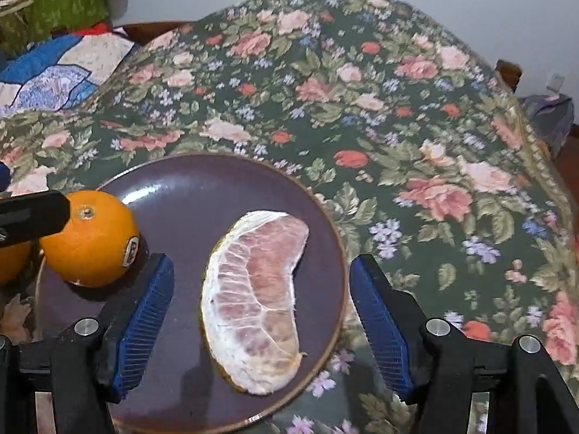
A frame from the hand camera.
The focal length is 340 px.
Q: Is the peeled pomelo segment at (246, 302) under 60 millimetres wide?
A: yes
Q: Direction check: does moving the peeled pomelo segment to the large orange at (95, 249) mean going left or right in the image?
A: left
